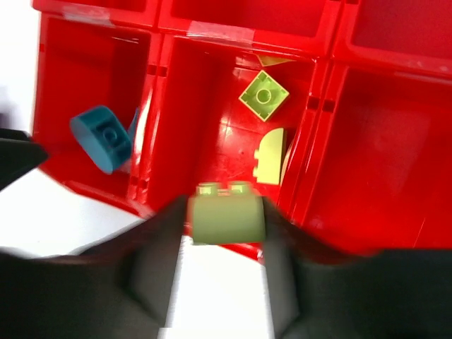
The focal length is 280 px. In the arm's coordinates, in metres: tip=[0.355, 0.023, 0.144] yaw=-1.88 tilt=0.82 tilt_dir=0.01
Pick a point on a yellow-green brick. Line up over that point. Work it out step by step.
Yellow-green brick: at (227, 213)
Spot straight below the gripper: (221, 202)
Gap right in the picture ≈ 0.009 m
Gap up in the picture ≈ 0.000 m
Picture right, in the arm's axes = (cos(yaw), sin(yaw)) = (cos(-1.88), sin(-1.88)) = (-0.304, -0.953)
Picture up, in the arm's axes = (-sin(yaw), cos(yaw)) = (0.953, -0.304)
Move = gap right × picture right + gap up × picture up = 0.009 × (-0.304, -0.953) + 0.000 × (0.953, -0.304) = (-0.003, -0.009) m
New position = tip + move = (0.355, 0.023) + (-0.003, -0.009) = (0.352, 0.014) m
Distance to move = √((-0.003)² + (-0.009)²) = 0.009 m
Already lined up (within 0.02 m)? 0.009 < 0.02, so yes
